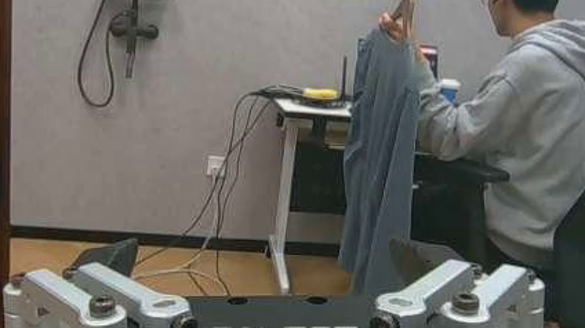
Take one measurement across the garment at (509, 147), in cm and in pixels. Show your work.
Real size: about 55.1 cm
Edges: (500, 247), (521, 33)
Size in the image = sqrt((521 - 500)^2 + (247 - 33)^2) = 215 px
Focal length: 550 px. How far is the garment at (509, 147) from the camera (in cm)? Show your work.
Distance = focal length * real size / size in the image = 550 * 55.1 / 215 = 141.0 cm
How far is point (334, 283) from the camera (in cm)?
220.9
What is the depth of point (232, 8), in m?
2.270
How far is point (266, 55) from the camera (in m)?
2.317
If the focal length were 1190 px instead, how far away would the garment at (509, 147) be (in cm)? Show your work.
Distance = focal length * real size / size in the image = 1190 * 55.1 / 215 = 305.0 cm
